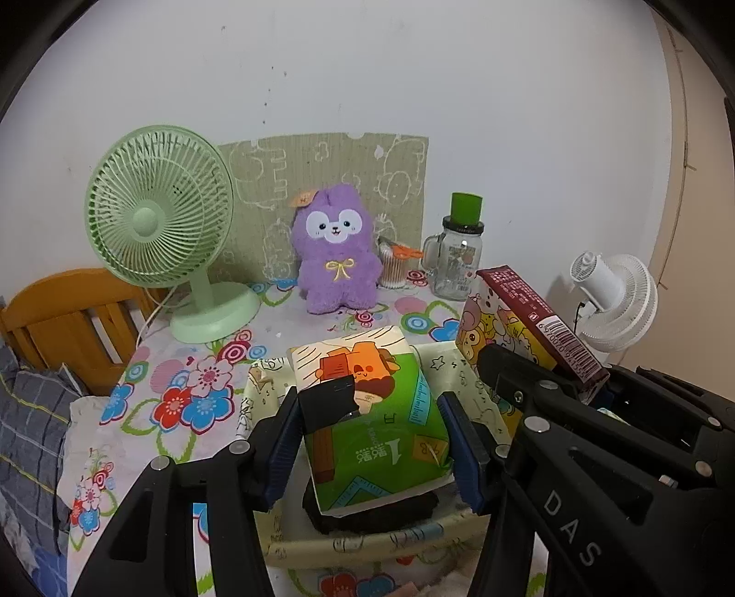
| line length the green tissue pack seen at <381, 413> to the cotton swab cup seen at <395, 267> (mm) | 430 |
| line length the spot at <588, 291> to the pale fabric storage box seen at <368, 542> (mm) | 733 |
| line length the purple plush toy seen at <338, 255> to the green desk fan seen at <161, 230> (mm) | 263 |
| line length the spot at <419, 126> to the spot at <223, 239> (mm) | 405 |
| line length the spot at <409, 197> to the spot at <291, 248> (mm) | 255 |
